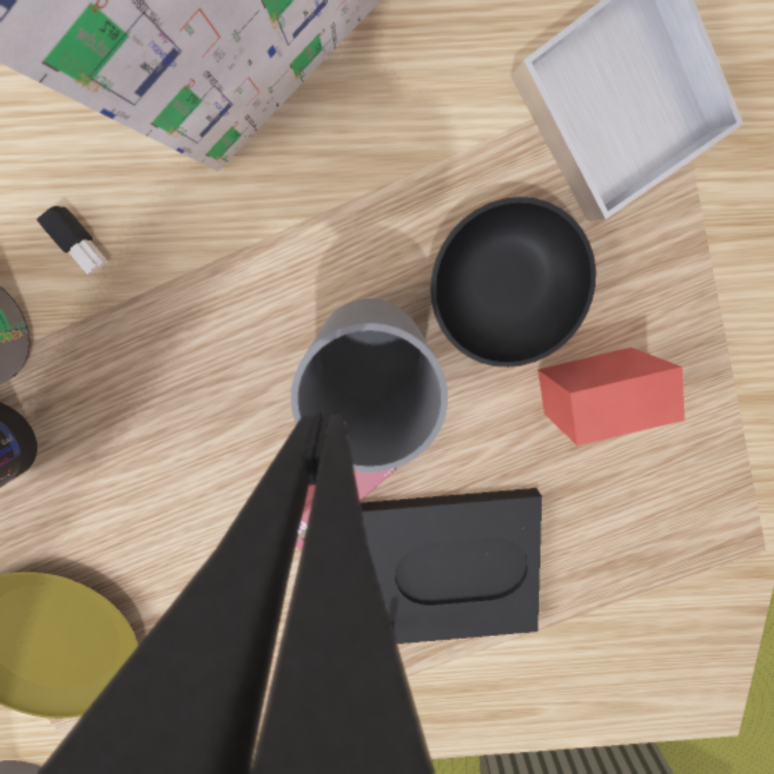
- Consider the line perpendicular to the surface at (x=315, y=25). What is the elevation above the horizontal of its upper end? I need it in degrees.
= 0
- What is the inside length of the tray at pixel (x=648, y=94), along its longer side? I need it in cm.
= 8.5
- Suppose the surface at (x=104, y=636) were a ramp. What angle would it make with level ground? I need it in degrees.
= 0
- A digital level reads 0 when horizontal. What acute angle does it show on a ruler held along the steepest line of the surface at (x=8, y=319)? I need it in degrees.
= 90
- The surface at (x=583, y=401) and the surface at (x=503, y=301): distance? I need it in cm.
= 7.6
